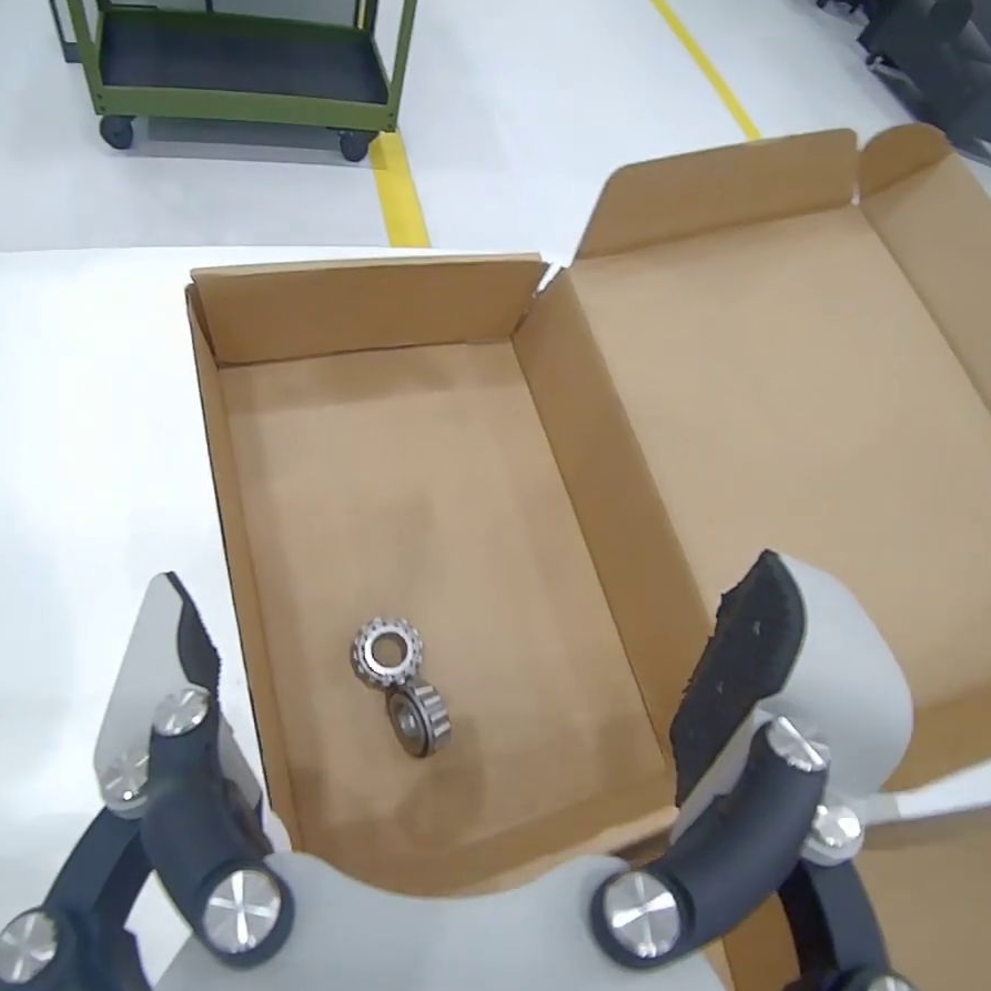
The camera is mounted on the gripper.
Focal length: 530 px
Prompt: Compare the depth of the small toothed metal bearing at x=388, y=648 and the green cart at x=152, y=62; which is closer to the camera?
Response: The small toothed metal bearing, I think.

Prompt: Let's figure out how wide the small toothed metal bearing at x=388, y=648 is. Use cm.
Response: 3.5 centimetres, roughly.

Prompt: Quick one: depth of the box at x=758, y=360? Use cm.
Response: The box at x=758, y=360 sits about 29.8 centimetres away.

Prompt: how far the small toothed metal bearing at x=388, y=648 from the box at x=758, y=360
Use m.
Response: They're about 0.265 metres apart.

